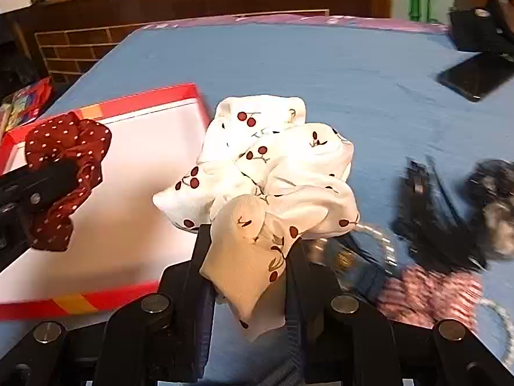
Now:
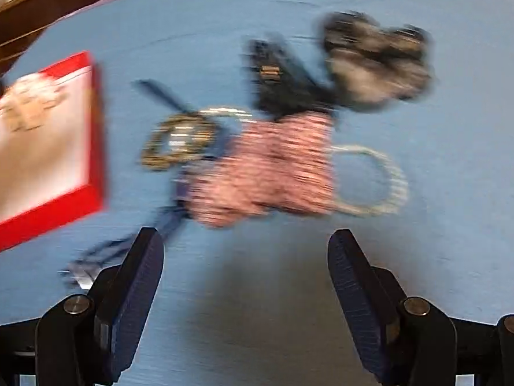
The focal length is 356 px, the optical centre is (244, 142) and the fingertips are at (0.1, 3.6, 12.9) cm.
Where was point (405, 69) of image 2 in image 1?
out of view
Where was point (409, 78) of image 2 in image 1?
out of view
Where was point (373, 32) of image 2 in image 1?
out of view
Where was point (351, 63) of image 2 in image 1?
[503, 219]
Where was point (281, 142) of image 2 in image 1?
[450, 308]
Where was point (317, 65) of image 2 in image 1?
[456, 194]
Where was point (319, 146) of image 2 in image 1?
[473, 311]
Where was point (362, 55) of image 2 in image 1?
[512, 212]
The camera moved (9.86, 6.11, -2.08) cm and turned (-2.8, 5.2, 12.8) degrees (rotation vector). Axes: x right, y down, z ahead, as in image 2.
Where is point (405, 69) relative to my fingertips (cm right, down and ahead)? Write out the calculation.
Same point in image 1: out of view, so can't triangulate
Depth by eye ≈ 24.6 cm
Right of the camera ≈ 12.2 cm
Down from the camera ≈ -5.5 cm
From the fingertips = (right, down, depth) − fingertips = (12.2, -5.5, 24.6) − (0.1, 3.6, 12.9) = (12.1, -9.1, 11.7) cm
Between the fingers? no
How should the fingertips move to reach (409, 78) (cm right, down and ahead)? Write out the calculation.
Same point in image 1: out of view, so can't triangulate
Depth by eye ≈ 24.6 cm
Right of the camera ≈ 12.5 cm
Down from the camera ≈ -4.9 cm
From the fingertips = (right, down, depth) − fingertips = (12.5, -4.9, 24.6) − (0.1, 3.6, 12.9) = (12.4, -8.5, 11.7) cm
Between the fingers? no
